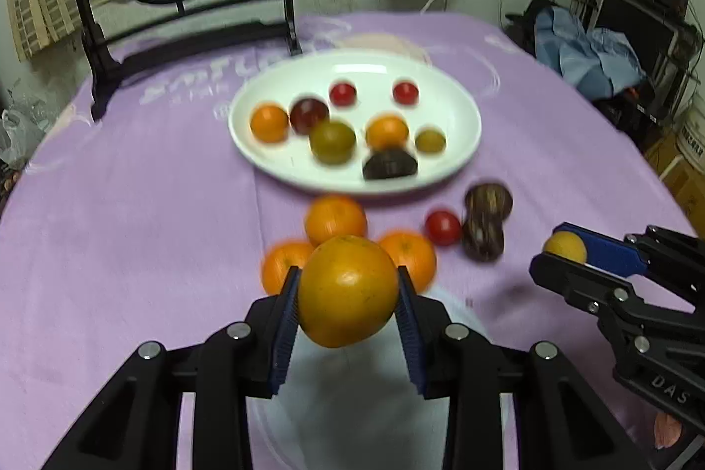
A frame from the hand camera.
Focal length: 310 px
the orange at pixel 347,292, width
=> 3 cm
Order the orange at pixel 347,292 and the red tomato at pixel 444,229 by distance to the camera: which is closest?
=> the orange
